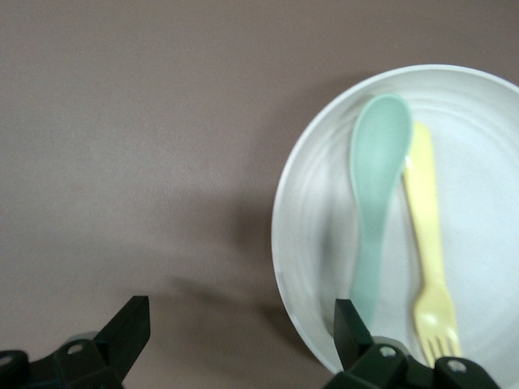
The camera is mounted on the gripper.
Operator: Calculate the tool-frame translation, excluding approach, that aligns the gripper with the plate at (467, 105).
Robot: right 14.1 centimeters / up 11.8 centimeters
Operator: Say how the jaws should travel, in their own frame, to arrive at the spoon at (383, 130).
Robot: right 8.5 centimeters / up 10.1 centimeters / forward 3.8 centimeters
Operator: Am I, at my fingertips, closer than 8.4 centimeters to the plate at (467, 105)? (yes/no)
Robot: no
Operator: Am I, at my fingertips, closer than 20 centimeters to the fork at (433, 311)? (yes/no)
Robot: yes
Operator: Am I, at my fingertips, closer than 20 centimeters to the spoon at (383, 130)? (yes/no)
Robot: yes
